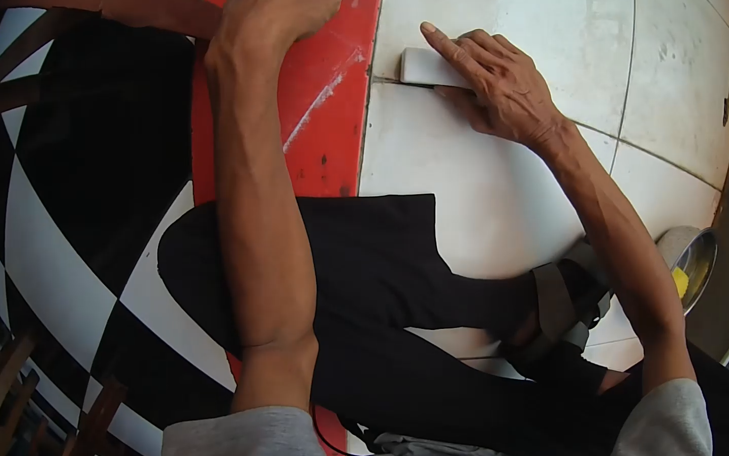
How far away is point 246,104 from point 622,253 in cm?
33.7

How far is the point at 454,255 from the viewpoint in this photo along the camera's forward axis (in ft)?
1.218

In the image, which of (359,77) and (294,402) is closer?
(294,402)

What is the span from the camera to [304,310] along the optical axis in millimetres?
251

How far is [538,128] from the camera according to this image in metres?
0.256

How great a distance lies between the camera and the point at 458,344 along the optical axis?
0.443m

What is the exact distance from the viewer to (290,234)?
0.727 feet

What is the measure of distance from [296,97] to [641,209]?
20.66 inches

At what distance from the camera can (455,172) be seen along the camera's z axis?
34.4cm

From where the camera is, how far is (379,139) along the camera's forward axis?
33.5 cm

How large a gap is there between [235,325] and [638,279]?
0.373 meters

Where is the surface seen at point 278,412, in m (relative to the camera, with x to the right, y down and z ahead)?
(-0.063, 0.124, 0.183)

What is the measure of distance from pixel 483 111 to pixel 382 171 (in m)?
0.129

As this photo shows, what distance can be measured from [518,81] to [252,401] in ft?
1.120

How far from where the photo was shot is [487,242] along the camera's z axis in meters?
0.372

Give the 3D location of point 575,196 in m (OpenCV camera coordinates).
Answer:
(0.208, -0.035, 0.260)

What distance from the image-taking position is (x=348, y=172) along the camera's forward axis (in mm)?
336

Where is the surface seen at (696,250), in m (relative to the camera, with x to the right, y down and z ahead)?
(0.653, 0.027, 0.352)

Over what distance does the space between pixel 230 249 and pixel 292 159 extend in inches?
5.77
